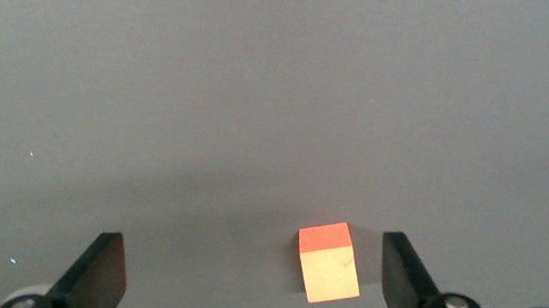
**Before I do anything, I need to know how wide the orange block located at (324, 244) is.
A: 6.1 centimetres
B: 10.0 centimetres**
A

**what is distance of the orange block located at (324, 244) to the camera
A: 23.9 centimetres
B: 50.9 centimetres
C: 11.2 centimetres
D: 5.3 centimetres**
B

